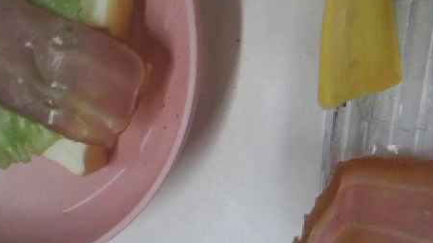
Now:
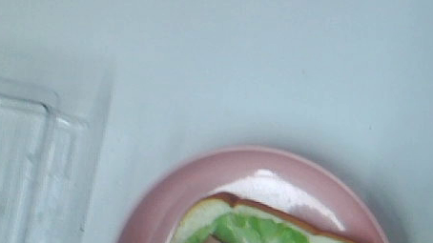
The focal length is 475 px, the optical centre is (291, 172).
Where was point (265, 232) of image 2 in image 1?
out of view
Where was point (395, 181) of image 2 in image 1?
out of view
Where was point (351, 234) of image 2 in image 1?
out of view
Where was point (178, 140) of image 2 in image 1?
out of view
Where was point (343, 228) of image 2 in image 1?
out of view
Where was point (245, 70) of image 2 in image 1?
out of view
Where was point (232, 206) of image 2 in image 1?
out of view
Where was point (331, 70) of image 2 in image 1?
out of view
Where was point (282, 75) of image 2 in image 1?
out of view
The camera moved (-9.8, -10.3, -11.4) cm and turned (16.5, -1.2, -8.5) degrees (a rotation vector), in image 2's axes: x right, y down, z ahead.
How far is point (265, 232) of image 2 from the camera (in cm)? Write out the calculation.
Same point in image 1: out of view, so can't triangulate
Estimated depth ≈ 32.0 cm
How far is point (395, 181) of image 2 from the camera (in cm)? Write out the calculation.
Same point in image 1: out of view, so can't triangulate
Estimated depth ≈ 33.6 cm
